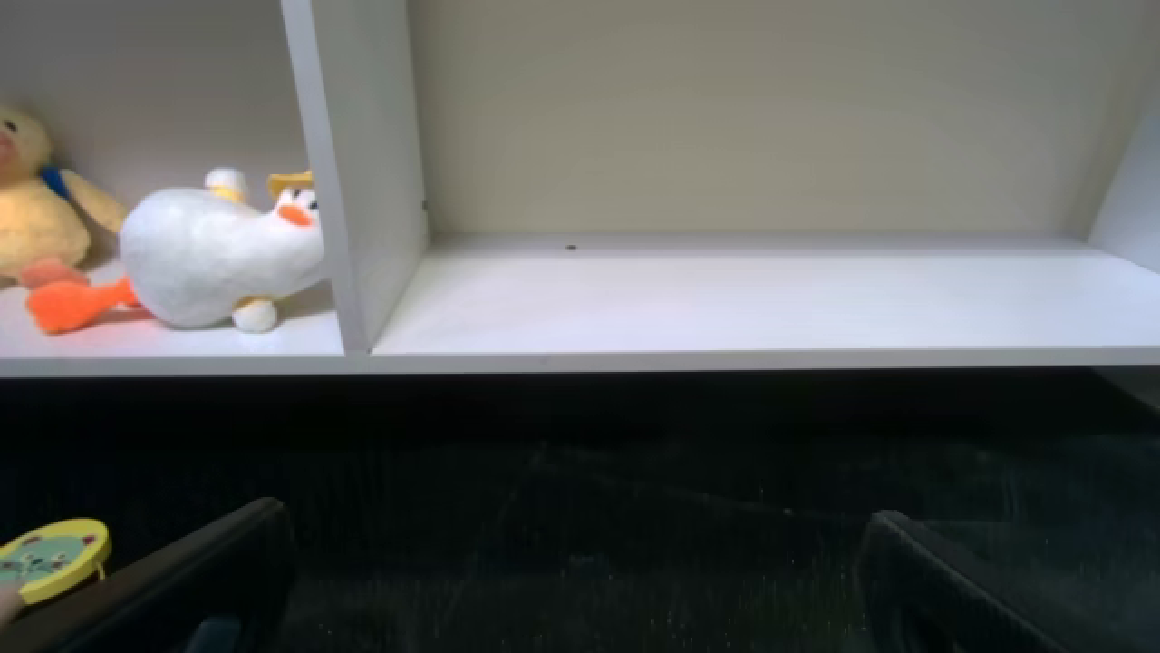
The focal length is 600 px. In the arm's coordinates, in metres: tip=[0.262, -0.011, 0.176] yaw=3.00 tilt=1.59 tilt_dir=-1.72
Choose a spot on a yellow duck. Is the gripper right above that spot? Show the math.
Yellow duck: pixel (42, 227)
Going straight down, the gripper lands: below the image
Offset right in the image ≈ -0.343 m
Offset up in the image ≈ 0.281 m
Image right, in the arm's axes = (cos(yaw), sin(yaw)) = (cos(3.00), sin(3.00)) = (-0.990, 0.141)
Image up, in the arm's axes = (-sin(yaw), cos(yaw)) = (-0.141, -0.990)
Move = offset right · image right + offset up · image up = -0.343 · (-0.990, 0.141) + 0.281 · (-0.141, -0.990) = (0.300, -0.327) m
Goal = tip + move = (0.262, -0.011) + (0.300, -0.327) = (0.562, -0.338) m
Distance to move = √(0.300² + (-0.327)²) = 0.444 m
Lined up (within 0.02 m)? 0.444 ≥ 0.02, so no
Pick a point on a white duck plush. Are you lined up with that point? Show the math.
White duck plush: pixel (220, 256)
Going straight down, the gripper lands: below the image
Offset right in the image ≈ -0.192 m
Offset up in the image ≈ 0.216 m
Image right, in the arm's axes = (cos(yaw), sin(yaw)) = (cos(3.00), sin(3.00)) = (-0.990, 0.141)
Image up, in the arm's axes = (-sin(yaw), cos(yaw)) = (-0.141, -0.990)
Move = offset right · image right + offset up · image up = -0.192 · (-0.990, 0.141) + 0.216 · (-0.141, -0.990) = (0.160, -0.241) m
Goal = tip + move = (0.262, -0.011) + (0.160, -0.241) = (0.422, -0.252) m
Distance to move = √(0.160² + (-0.241)²) = 0.289 m
Lined up (within 0.02 m)? 0.289 ≥ 0.02, so no
